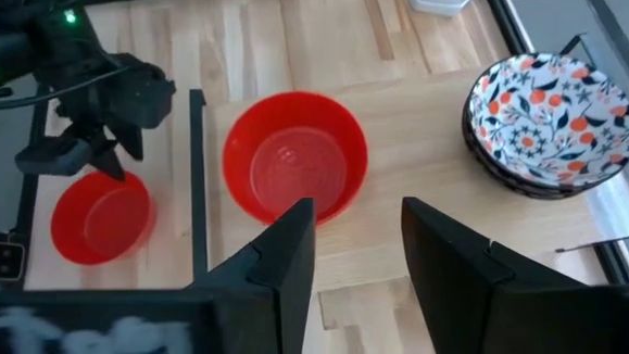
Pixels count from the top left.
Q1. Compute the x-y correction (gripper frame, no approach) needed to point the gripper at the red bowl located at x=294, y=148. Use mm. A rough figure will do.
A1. Left by 46 mm and down by 49 mm.

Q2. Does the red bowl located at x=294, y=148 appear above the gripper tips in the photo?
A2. Yes.

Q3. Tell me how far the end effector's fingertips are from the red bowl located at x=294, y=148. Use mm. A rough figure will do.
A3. 221 mm.

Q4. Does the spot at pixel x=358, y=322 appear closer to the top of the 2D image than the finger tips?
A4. No.

